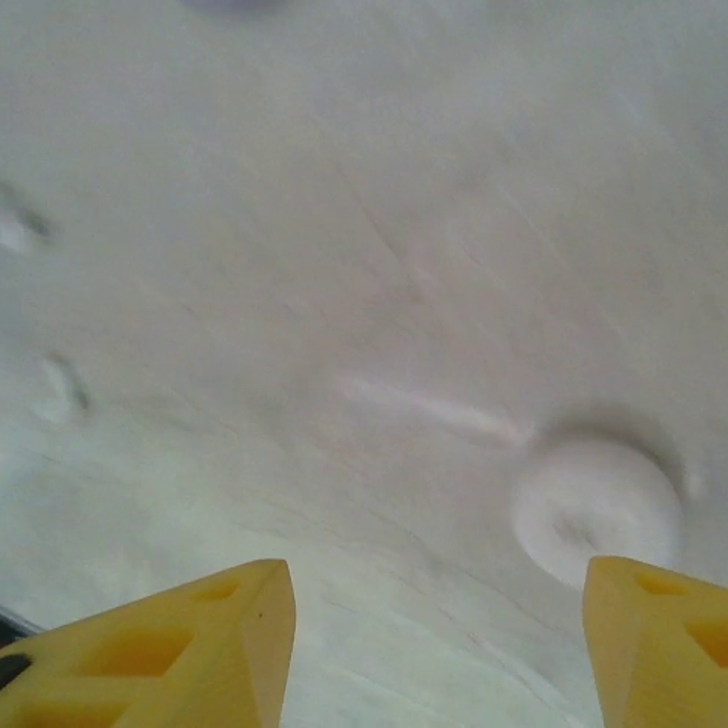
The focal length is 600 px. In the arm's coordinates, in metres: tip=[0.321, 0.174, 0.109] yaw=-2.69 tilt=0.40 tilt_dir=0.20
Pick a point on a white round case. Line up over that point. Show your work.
White round case: pixel (596, 508)
Where the gripper would land: (558, 375)
Error right in the image ≈ 0.016 m
Error up in the image ≈ -0.030 m
Image right, in the arm's axes = (cos(yaw), sin(yaw)) = (cos(-2.69), sin(-2.69)) = (-0.900, -0.436)
Image up, in the arm's axes = (-sin(yaw), cos(yaw)) = (0.436, -0.900)
Move = error right × image right + error up × image up = 0.016 × (-0.900, -0.436) + (-0.030) × (0.436, -0.900) = (-0.027, 0.020) m
Goal = tip + move = (0.321, 0.174) + (-0.027, 0.020) = (0.294, 0.194) m
Distance to move = √((-0.027)² + 0.020²) = 0.034 m
Lined up already (within 0.02 m)? 0.034 ≥ 0.02, so no
